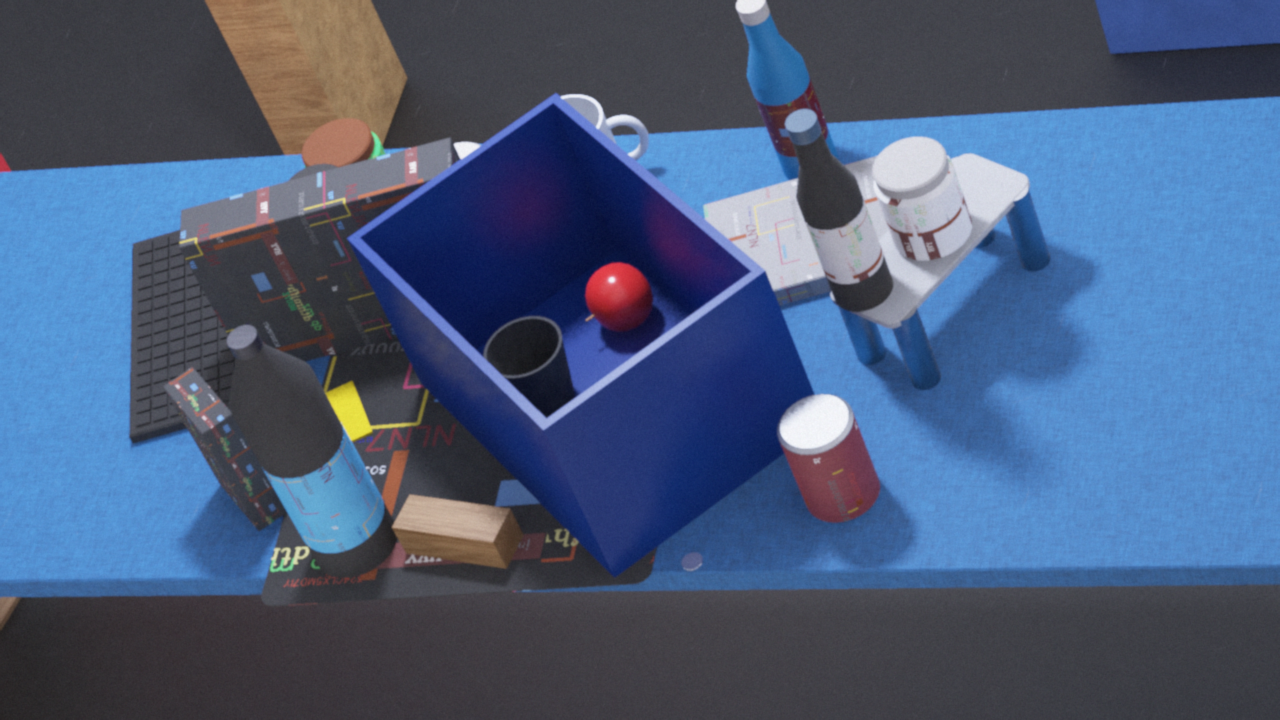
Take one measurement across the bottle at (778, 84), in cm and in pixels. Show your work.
True size ≈ 5.9 cm
Edges: (754, 94), (808, 74)
Apparent size = √((808 − 754)² + (94 − 74)²) = 58 px
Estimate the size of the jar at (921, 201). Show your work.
True size ≈ 11.9 cm
Edges: (901, 140), (940, 257)
Apparent size = √((940 − 901)² + (257 − 140)²) = 123 px
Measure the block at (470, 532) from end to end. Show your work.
True size ≈ 12.7 cm
Edges: (395, 522), (520, 540)
Apparent size = √((520 − 395)² + (540 − 522)²) = 126 px
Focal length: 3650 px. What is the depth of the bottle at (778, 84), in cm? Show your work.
Depth = focal length × true size ÷ apparent size = 3650 × 5.9 ÷ 58 = 371.3 cm
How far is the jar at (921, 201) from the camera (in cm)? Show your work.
Depth = focal length × true size ÷ apparent size = 3650 × 11.9 ÷ 123 = 353.1 cm
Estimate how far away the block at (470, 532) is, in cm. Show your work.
Depth = focal length × true size ÷ apparent size = 3650 × 12.7 ÷ 126 = 367.9 cm
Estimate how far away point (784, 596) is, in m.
4.408
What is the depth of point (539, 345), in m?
3.691
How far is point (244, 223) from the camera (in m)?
3.720
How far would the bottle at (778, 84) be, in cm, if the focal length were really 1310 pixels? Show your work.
Depth = focal length × true size ÷ apparent size = 1310 × 5.9 ÷ 58 = 133.3 cm
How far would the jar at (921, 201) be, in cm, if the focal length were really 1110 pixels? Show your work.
Depth = focal length × true size ÷ apparent size = 1110 × 11.9 ÷ 123 = 107.4 cm
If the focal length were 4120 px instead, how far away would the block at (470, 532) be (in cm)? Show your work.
Depth = focal length × true size ÷ apparent size = 4120 × 12.7 ÷ 126 = 415.3 cm
